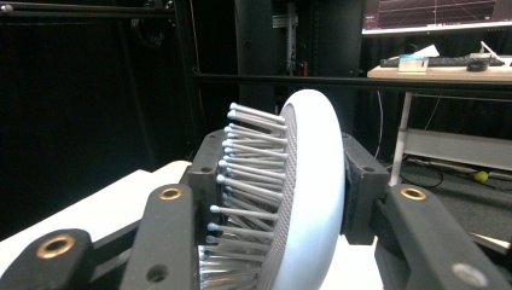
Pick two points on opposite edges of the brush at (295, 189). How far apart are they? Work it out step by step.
Actual size ~ 3.8 cm
Edge pixels: (222, 189), (343, 189)
Apparent size = 343 - 222 = 121 px
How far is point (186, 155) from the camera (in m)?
1.644
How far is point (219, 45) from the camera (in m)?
1.346
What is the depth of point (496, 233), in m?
1.267
